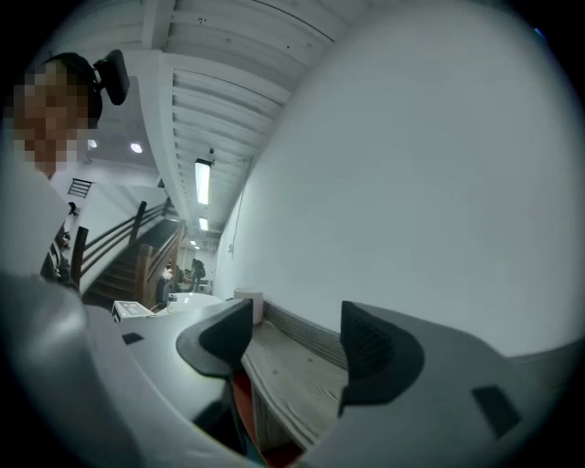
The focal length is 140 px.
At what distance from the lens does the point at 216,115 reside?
1.10m

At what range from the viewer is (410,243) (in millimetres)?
155

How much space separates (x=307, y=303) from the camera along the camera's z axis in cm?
30.5

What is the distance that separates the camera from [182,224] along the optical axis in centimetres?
367.1

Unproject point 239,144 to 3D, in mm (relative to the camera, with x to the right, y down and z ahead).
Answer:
(-701, -1161, 1525)

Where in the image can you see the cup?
(257, 308)

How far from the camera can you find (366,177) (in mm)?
233

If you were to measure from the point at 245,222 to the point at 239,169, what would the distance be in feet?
4.41

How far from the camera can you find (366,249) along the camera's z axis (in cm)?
21.4

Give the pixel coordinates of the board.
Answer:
(293,374)

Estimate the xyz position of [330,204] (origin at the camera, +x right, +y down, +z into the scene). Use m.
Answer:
(0.083, -0.071, 0.307)

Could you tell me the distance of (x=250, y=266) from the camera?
746 millimetres

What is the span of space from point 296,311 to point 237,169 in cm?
223.3

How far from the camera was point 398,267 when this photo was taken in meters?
0.16

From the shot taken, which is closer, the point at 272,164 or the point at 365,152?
the point at 365,152

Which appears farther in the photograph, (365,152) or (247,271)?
(247,271)

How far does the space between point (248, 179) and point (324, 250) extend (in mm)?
1554

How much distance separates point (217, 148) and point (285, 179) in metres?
1.69

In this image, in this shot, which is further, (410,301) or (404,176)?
(404,176)
